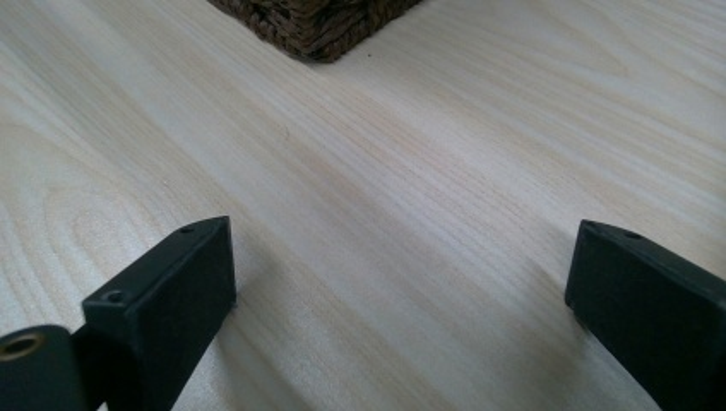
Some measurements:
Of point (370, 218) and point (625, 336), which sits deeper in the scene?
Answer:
point (370, 218)
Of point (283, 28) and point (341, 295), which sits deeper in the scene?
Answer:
point (283, 28)
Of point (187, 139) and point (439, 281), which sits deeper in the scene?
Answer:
point (187, 139)
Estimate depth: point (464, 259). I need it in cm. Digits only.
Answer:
10.3
